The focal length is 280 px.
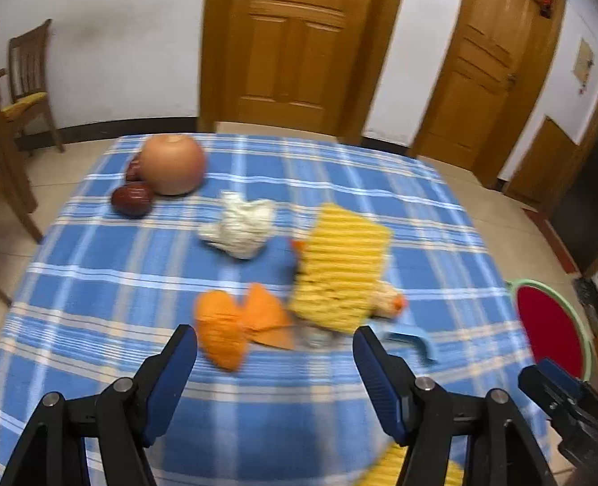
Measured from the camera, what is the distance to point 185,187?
0.858 feet

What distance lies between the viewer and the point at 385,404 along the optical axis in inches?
2.93

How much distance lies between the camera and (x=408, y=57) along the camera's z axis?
1185mm

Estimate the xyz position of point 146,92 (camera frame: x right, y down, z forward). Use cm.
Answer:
(-83.1, -86.3, 120.2)

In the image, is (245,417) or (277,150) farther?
(277,150)

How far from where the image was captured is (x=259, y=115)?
5.329 feet

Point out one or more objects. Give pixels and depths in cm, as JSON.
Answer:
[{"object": "yellow ridged sheet", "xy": [339, 265], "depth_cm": 17.9}, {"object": "crumpled white tissue", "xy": [239, 225], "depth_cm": 19.5}, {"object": "blue plaid tablecloth", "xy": [111, 284], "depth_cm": 18.8}, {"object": "light blue hook", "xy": [411, 342], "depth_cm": 20.5}, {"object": "large tan fruit", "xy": [172, 162], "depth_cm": 23.8}]

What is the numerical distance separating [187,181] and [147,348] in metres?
0.167

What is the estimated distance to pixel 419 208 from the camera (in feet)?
1.121

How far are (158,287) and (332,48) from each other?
167.7 cm

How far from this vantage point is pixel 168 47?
40.77 inches

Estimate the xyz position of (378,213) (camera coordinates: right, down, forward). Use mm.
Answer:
(94, -36, 315)

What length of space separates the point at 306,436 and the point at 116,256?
0.696ft

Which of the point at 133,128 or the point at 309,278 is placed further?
the point at 133,128

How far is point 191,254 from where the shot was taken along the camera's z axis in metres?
0.225

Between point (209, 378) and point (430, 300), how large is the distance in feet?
0.677

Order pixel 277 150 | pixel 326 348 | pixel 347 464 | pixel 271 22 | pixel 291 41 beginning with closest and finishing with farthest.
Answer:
pixel 347 464, pixel 326 348, pixel 277 150, pixel 271 22, pixel 291 41

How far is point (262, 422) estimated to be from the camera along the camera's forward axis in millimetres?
146
